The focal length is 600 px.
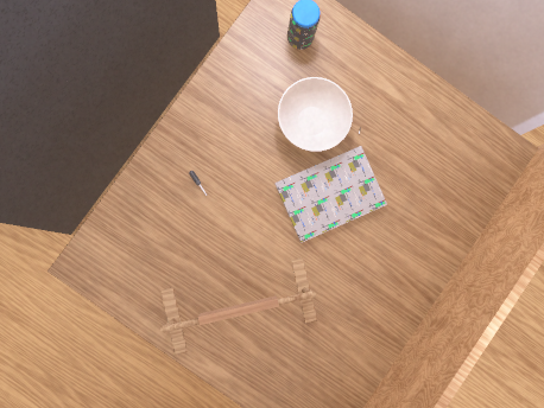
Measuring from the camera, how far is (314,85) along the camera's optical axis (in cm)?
149.4

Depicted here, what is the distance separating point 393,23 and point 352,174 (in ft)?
1.81

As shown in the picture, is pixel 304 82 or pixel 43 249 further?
pixel 43 249

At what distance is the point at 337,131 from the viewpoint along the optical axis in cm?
150.1

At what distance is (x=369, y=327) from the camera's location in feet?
4.86

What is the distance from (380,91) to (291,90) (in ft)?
0.78

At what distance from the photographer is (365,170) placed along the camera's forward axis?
1.50m

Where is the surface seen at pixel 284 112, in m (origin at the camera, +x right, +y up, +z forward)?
(0.031, 0.225, 1.493)

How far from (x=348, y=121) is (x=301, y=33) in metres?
0.23

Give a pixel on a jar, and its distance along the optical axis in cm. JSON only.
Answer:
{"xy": [303, 24], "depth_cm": 139.4}

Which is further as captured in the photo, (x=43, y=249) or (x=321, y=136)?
(x=43, y=249)

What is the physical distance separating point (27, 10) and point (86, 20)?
238mm

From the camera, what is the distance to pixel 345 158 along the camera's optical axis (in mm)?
1502

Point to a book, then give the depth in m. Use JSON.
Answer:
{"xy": [330, 193], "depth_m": 1.492}

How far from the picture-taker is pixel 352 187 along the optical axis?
58.88 inches

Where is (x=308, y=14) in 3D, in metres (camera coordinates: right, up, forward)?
(0.083, 0.431, 1.396)

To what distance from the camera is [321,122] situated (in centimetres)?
152.4

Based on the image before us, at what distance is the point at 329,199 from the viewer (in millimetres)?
1490

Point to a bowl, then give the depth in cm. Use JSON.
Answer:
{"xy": [315, 114], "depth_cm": 152.5}
